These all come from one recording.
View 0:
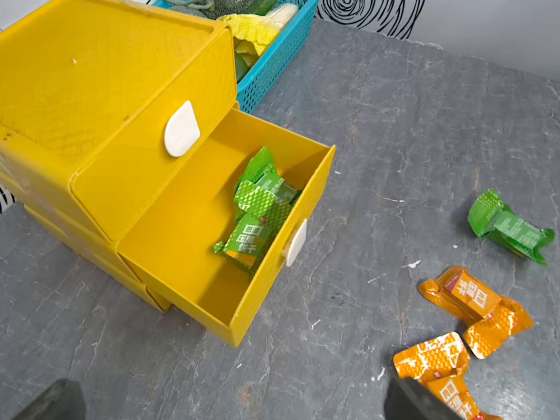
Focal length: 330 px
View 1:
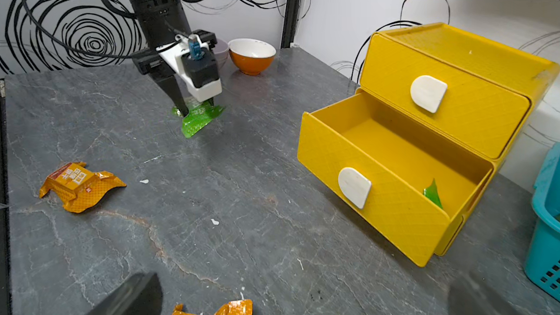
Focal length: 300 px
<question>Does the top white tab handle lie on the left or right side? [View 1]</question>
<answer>right</answer>
